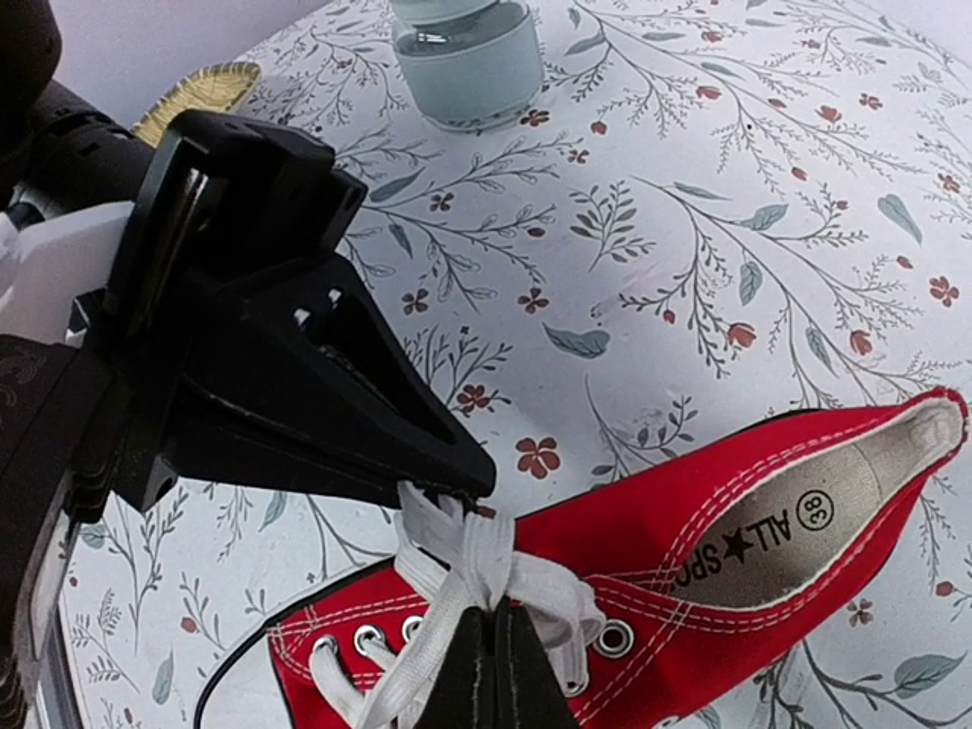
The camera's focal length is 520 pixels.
1. With a tolerance of 0.7 inches, is the gripper pointed at the shoe?
no
2. Give the along-axis distance from the fingertip plane to the pale teal jar. In inches, please. Don't use digits.
eight inches
3. What is the two-direction offset between the gripper axis and the pale teal jar (inches)? Don't use digits.
left: zero inches / up: five inches
